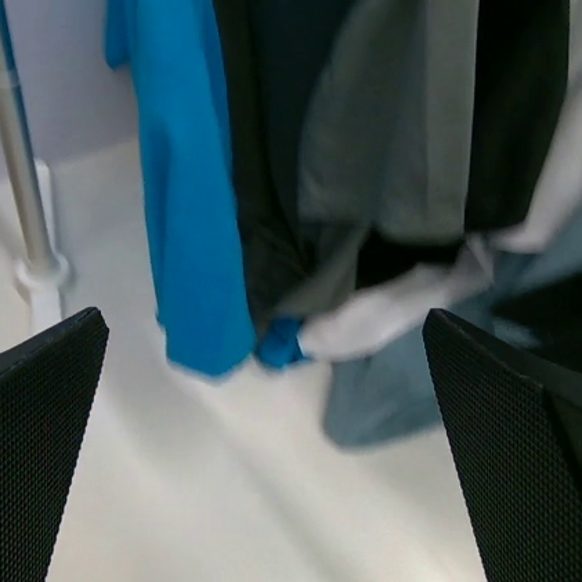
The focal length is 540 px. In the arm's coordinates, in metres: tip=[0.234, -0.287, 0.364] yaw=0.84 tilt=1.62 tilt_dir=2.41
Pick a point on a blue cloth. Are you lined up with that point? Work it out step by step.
Blue cloth: at (162, 21)
Going straight down, the gripper lands: below the image
Offset right in the image ≈ -0.051 m
Offset up in the image ≈ 0.157 m
Image right, in the arm's axes = (cos(yaw), sin(yaw)) = (cos(0.84), sin(0.84)) = (0.667, 0.745)
Image up, in the arm's axes = (-sin(yaw), cos(yaw)) = (-0.745, 0.667)
Move = offset right * image right + offset up * image up = -0.051 * (0.667, 0.745) + 0.157 * (-0.745, 0.667) = (-0.151, 0.067) m
Goal = tip + move = (0.234, -0.287) + (-0.151, 0.067) = (0.083, -0.220) m
Length of the move = sqrt((-0.151)^2 + 0.067^2) = 0.165 m
Lined up (within 0.02 m)? 0.165 >= 0.02, so no
